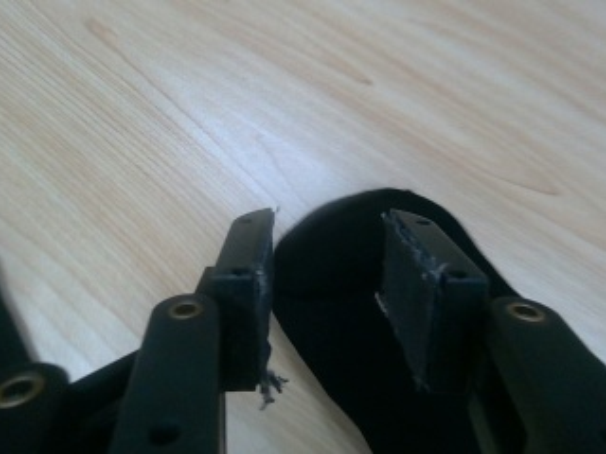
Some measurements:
Query: Is the spot at pixel [266, 190] more than 10 centimeters from where the picture was taken?
Result: yes
Query: the spot at pixel [194, 237] further than 10 centimeters from cam
Result: yes
Query: From where this photo was taken, how far away is the spot at pixel [351, 67] (cm)?
Result: Around 20.8 centimeters.
Query: Next, the distance between the spot at pixel [453, 326] and the spot at pixel [78, 72]. [cm]
Result: Close to 21.3 centimeters.
Query: What's the length of the vector from the spot at pixel [194, 237] to the spot at pixel [351, 67] (cm)?
Result: That's roughly 11.5 centimeters.
Query: Compute the depth of the spot at pixel [332, 190] in camera coordinates. [cm]
Result: The camera is 18.4 centimeters from the spot at pixel [332, 190].
